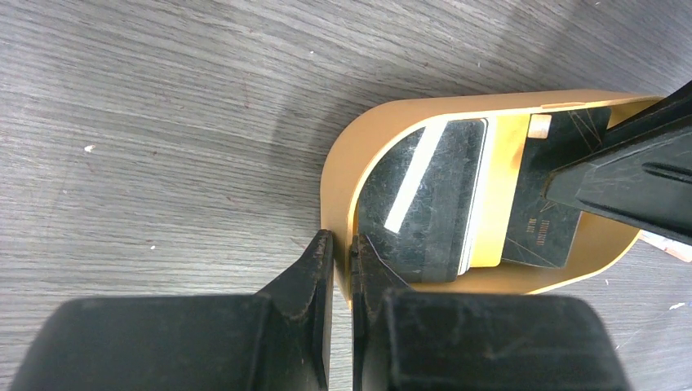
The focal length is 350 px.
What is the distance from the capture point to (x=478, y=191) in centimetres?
16.9

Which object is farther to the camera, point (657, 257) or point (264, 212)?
point (657, 257)

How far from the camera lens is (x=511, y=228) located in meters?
0.19

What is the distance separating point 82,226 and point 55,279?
0.084 feet

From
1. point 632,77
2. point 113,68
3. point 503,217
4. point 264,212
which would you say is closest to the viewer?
point 113,68

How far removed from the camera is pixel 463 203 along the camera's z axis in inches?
6.65

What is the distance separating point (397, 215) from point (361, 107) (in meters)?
0.05

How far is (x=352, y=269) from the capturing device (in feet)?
0.35

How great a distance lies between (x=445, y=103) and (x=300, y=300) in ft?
0.35

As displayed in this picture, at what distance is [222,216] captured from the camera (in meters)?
0.15

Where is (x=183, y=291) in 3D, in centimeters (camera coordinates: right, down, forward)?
(-7.4, 4.2, 15.9)

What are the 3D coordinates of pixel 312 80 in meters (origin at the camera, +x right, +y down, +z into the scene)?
(-0.014, -0.048, 0.143)

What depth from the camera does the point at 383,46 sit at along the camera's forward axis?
149 millimetres

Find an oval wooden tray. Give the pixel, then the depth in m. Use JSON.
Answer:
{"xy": [344, 163], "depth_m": 0.135}

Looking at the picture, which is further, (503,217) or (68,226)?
(503,217)

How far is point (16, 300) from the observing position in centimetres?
13.4

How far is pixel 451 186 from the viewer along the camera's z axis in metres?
0.16

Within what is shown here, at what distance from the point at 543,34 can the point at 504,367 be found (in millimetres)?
197
